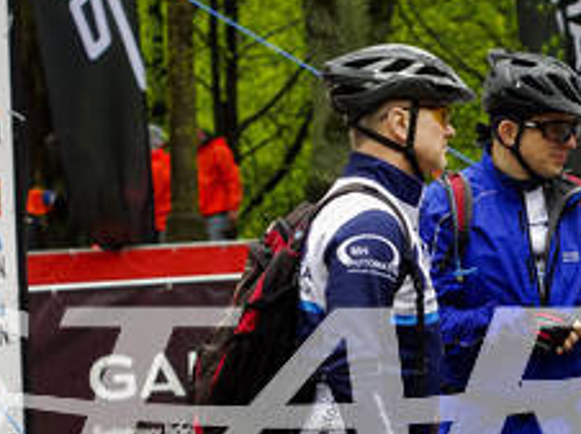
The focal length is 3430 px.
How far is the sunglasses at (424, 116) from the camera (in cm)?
712.0
